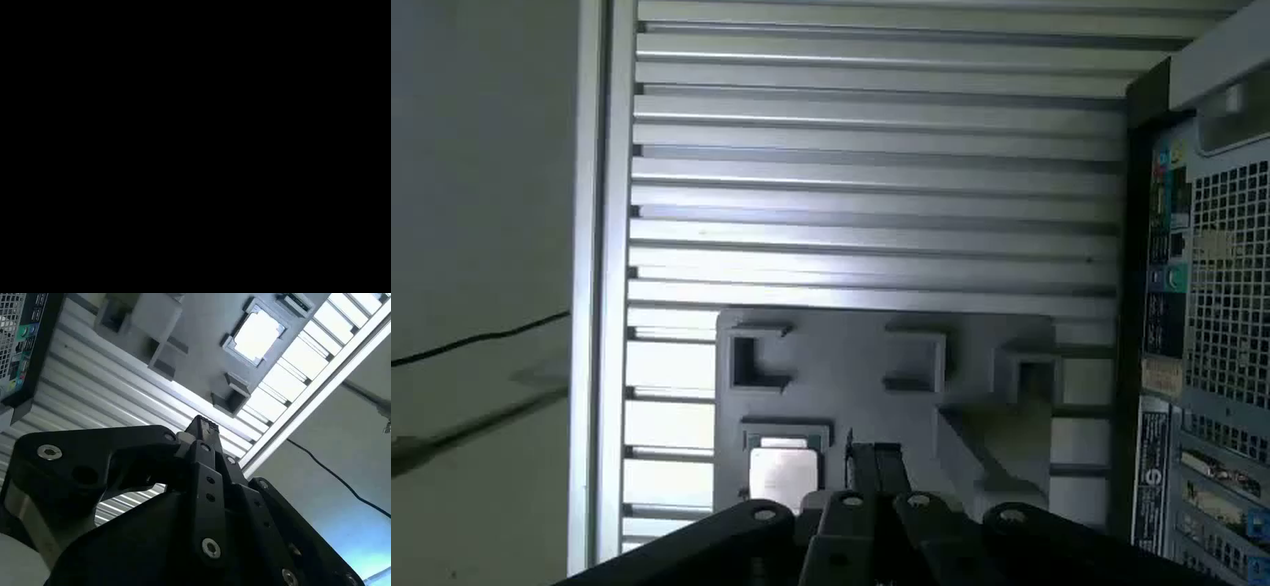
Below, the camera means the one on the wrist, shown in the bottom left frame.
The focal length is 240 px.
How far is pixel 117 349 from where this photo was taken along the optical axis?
0.31 meters

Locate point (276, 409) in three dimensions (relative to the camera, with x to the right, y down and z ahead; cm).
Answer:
(12.2, -4.4, 36.0)

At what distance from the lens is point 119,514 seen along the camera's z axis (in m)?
0.47

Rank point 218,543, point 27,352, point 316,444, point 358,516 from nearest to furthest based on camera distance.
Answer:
point 218,543, point 27,352, point 316,444, point 358,516

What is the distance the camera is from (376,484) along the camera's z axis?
152.1cm

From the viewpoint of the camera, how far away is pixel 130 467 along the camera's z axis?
96 mm

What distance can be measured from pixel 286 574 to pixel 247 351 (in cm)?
27.5

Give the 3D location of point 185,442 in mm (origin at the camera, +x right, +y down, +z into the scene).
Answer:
(-5, 2, 120)

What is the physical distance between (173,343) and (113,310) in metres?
0.07

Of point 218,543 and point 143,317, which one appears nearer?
point 218,543

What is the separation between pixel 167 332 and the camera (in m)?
0.17

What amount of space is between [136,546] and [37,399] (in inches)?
14.24

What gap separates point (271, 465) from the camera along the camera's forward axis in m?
1.45

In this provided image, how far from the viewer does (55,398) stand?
0.34 metres

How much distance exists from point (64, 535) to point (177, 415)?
30.5 centimetres

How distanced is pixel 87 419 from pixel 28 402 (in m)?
0.08

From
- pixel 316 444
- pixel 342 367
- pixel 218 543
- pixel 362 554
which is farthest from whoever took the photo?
pixel 362 554

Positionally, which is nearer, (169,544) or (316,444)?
(169,544)

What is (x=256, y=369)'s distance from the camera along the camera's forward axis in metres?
0.31

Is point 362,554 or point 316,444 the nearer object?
point 316,444

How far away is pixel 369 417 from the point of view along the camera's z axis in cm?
121.1

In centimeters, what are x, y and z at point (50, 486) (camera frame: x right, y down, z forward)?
(-3.9, 1.3, 6.4)

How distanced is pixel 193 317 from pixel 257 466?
0.835 feet
